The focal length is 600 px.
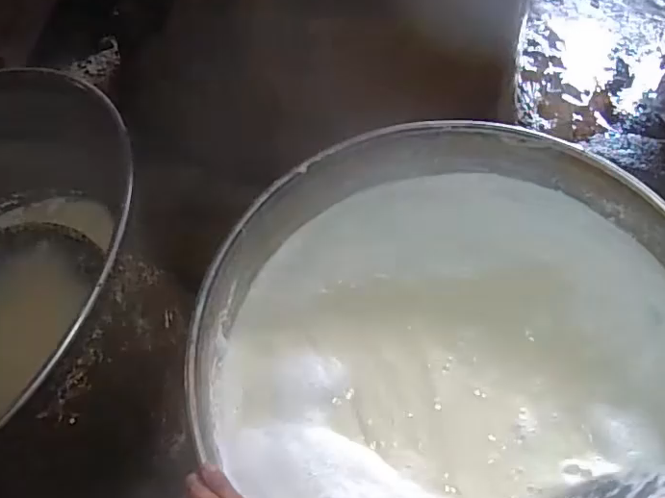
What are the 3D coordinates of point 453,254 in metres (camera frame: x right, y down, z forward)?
(0.180, 0.006, 0.884)

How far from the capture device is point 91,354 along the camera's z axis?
76.4 cm

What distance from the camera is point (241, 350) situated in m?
0.826

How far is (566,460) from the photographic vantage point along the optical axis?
71.2cm

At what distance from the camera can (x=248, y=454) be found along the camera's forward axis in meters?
0.707

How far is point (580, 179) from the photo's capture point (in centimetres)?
90.3

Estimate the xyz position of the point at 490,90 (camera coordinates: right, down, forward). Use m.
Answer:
(0.404, -0.437, 1.507)

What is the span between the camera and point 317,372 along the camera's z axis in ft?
2.630

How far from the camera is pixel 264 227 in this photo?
839 millimetres

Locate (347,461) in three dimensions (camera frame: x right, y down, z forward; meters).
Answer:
(0.018, 0.266, 0.712)

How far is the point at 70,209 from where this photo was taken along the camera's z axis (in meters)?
1.206

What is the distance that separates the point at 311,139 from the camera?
1414mm
